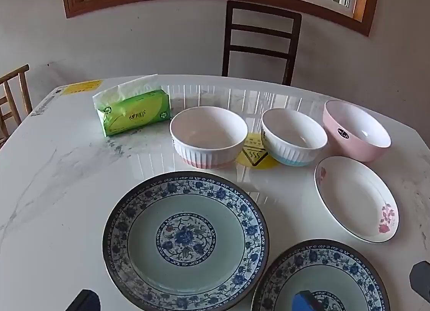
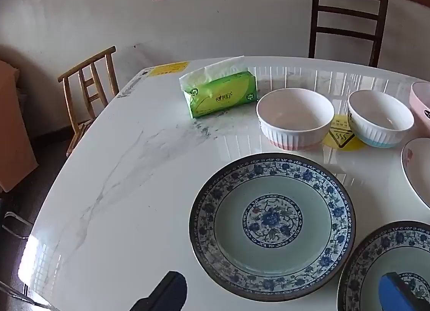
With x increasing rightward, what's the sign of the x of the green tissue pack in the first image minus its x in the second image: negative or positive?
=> negative
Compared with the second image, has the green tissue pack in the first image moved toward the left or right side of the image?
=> left
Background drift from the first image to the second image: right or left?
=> right
